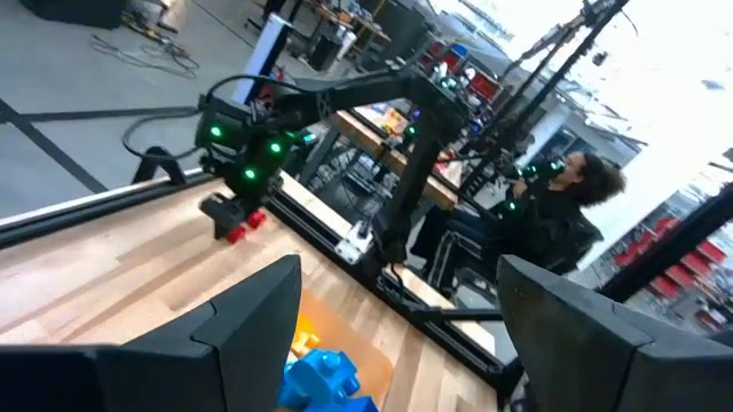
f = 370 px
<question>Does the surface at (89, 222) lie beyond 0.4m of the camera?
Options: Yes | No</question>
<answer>Yes</answer>
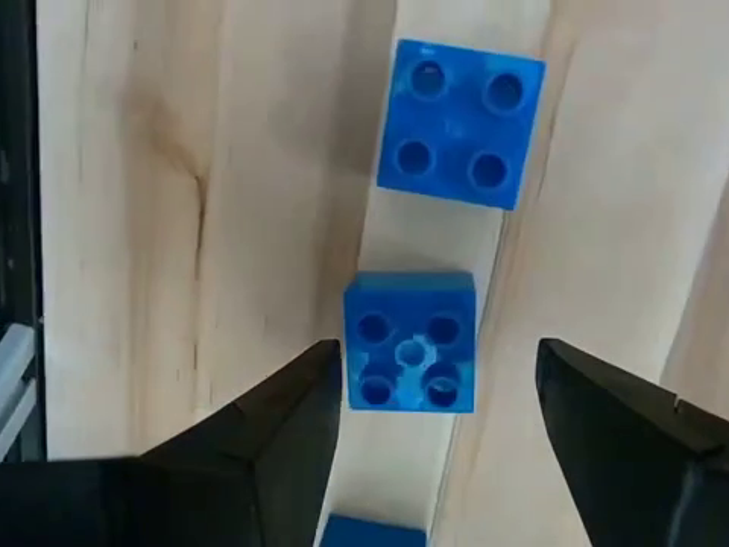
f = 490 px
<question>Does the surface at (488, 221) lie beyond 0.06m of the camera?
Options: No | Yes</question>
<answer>Yes</answer>
